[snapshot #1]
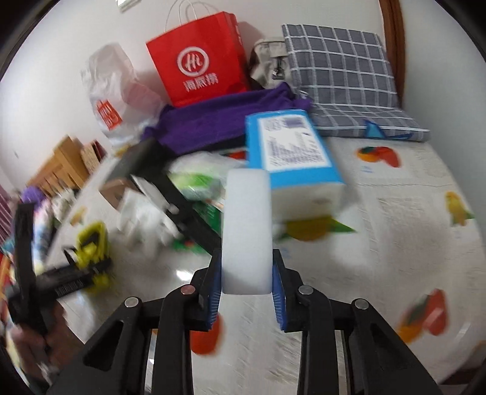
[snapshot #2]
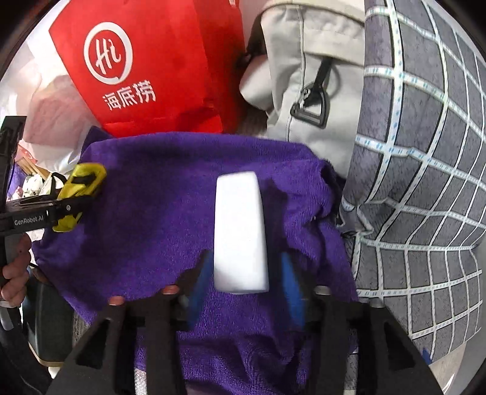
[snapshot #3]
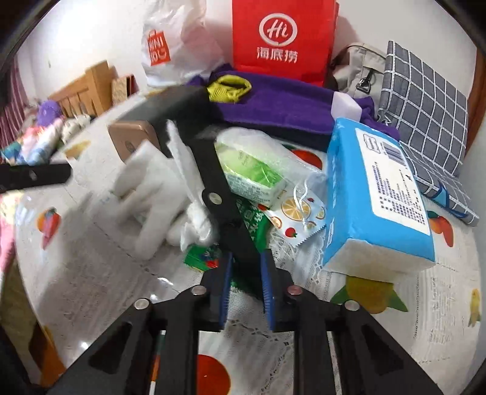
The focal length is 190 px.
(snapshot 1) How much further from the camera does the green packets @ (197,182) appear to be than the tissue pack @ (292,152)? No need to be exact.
About 37 mm
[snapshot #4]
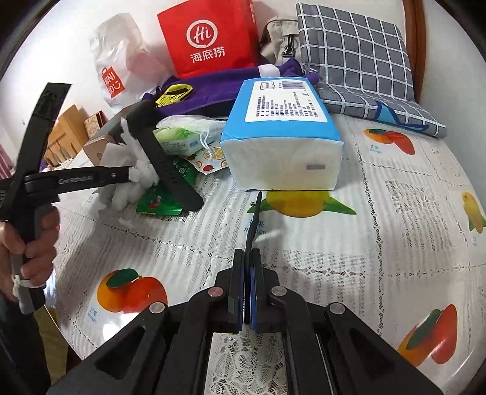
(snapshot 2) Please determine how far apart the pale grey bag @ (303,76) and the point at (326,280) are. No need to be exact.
About 161 mm
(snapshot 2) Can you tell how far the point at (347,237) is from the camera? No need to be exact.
About 121 mm
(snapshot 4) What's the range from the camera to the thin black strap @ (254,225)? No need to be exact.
About 138 mm
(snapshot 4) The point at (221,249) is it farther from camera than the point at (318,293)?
Yep
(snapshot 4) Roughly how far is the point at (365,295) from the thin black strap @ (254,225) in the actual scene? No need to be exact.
About 96 mm
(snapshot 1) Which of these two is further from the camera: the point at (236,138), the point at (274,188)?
The point at (236,138)
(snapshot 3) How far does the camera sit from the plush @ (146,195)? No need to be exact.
About 148 mm
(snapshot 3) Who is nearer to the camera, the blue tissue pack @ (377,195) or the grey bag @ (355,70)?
The blue tissue pack
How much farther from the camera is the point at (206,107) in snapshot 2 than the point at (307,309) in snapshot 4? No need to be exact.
104 mm
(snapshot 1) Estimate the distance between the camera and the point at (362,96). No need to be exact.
About 313 mm
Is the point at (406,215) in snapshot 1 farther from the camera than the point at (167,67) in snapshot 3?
Nope
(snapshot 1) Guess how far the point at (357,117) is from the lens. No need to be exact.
About 271 mm
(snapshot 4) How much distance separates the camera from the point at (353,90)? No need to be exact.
About 269 mm
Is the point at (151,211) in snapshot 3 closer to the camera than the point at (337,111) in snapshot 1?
Yep
